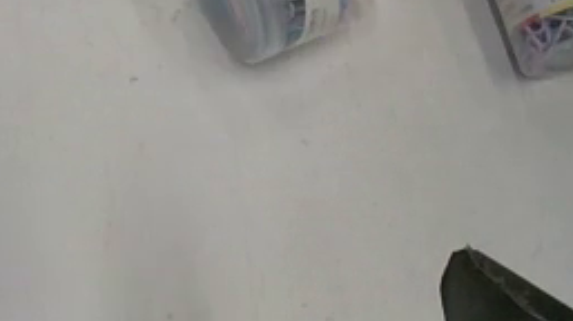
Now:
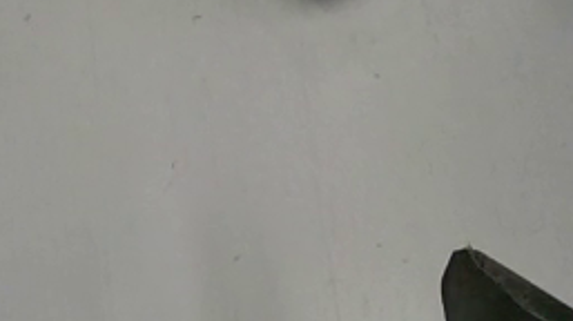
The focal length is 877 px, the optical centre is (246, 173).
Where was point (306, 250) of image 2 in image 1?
[236, 310]
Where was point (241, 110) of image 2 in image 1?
[176, 172]
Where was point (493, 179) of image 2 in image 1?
[410, 243]
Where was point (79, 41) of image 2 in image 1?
[17, 99]
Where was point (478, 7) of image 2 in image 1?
[398, 79]
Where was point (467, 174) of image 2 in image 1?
[385, 239]
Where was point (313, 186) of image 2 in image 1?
[243, 247]
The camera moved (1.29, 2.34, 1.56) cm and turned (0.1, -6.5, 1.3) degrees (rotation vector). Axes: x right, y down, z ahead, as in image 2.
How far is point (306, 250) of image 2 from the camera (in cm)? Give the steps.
Same point in image 1: (236, 310)
Lens distortion: small
Corrected for the turn = (236, 310) rotated by (-0.1, 6.5, -1.3) degrees = (339, 311)
Shift in y = 311 - 250 = 61 px
Pixels from centre = 311 - 173 = 138 px
Depth = (focal length · move down - pixels from centre · move ahead) / shift = (877 · 2.34 - 138 · 1.56) / 61 = (2052.18 - 215.28) / 61 = 1836.9 / 61 = 30.1 cm
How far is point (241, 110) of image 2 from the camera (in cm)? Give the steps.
Same point in image 1: (176, 172)
Lens distortion: small
Corrected for the turn = (176, 172) rotated by (-0.1, 6.5, -1.3) degrees = (276, 174)
Shift in y = 174 - 110 = 64 px
Pixels from centre = 174 - 173 = 1 px
Depth = (focal length · move down - pixels from centre · move ahead) / shift = (877 · 2.34 - 1 · 1.56) / 64 = (2052.18 - 1.56) / 64 = 2050.62 / 64 = 32.0 cm
